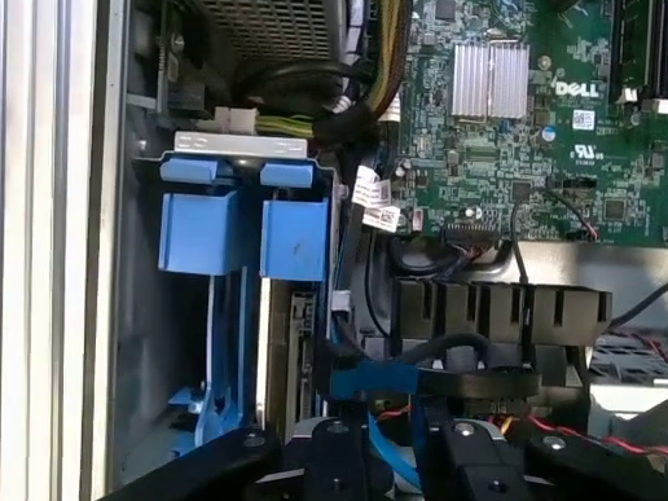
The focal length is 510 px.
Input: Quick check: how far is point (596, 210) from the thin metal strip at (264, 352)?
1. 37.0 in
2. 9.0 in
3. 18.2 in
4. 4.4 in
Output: 2.
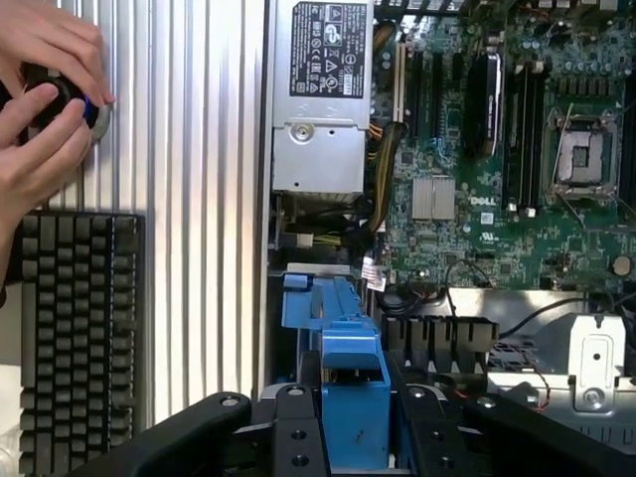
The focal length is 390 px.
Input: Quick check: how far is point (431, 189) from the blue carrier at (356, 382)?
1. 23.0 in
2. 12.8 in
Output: 2.
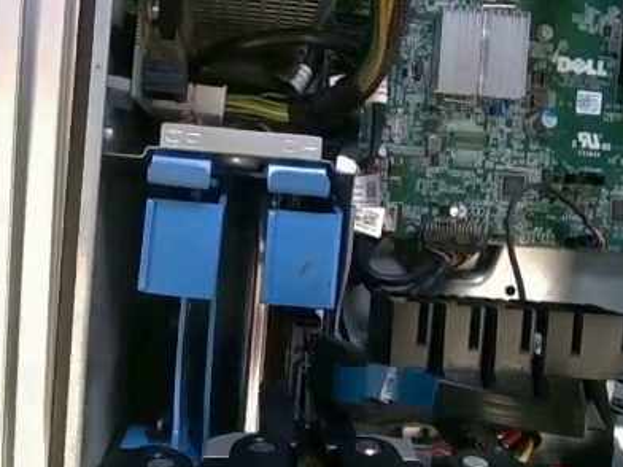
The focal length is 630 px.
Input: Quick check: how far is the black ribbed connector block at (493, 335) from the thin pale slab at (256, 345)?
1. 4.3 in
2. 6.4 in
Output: 1.
